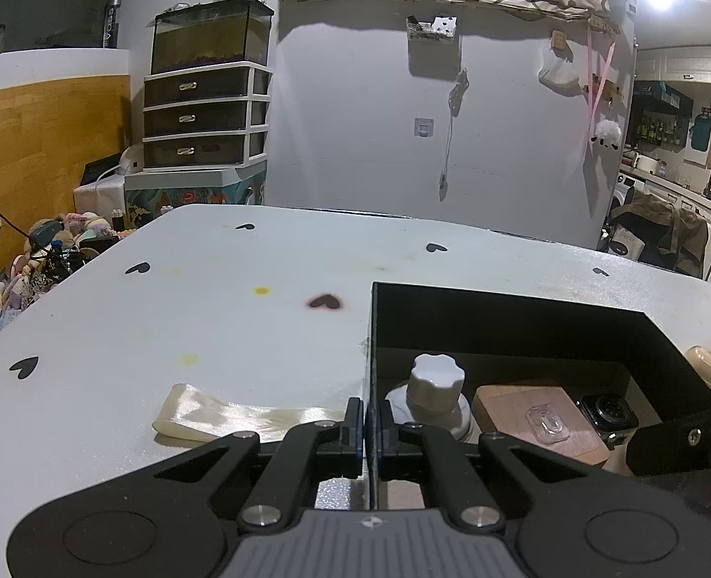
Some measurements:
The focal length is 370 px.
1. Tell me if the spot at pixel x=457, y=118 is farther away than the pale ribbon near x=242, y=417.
yes
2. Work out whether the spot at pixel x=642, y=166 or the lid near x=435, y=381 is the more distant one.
the spot at pixel x=642, y=166
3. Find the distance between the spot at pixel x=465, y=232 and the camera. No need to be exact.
529 mm
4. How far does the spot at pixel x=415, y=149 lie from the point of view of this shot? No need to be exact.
1051 mm
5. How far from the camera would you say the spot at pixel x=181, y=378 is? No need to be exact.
220 mm
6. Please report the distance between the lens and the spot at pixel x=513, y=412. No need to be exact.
189 mm
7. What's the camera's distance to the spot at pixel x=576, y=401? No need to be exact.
210 mm
